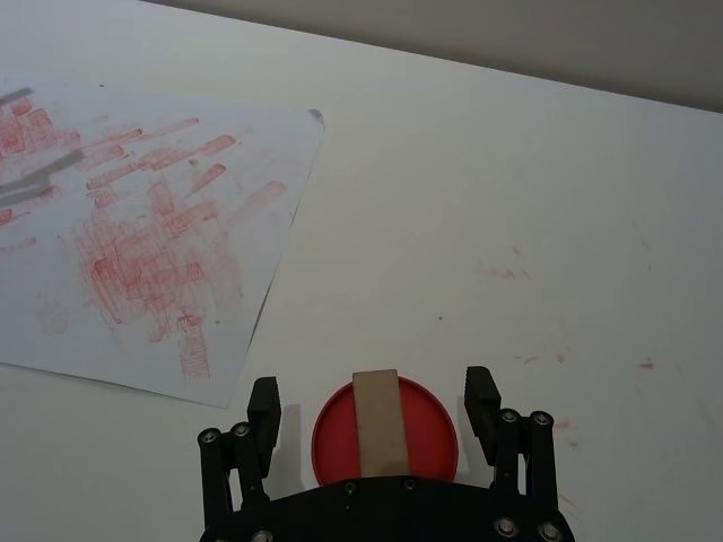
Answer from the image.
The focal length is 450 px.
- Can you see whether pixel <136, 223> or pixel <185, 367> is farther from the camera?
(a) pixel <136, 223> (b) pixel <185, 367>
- (a) pixel <136, 223>
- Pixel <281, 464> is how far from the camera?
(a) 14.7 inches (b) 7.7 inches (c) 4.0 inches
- (b) 7.7 inches
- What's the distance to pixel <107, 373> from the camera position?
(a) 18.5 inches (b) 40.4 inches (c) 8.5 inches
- (c) 8.5 inches
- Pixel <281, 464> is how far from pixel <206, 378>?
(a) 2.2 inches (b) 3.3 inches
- (a) 2.2 inches
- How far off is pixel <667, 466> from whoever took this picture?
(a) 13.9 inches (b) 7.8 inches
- (b) 7.8 inches
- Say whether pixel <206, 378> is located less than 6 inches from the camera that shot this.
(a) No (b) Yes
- (a) No
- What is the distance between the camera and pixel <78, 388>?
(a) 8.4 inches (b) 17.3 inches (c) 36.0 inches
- (a) 8.4 inches
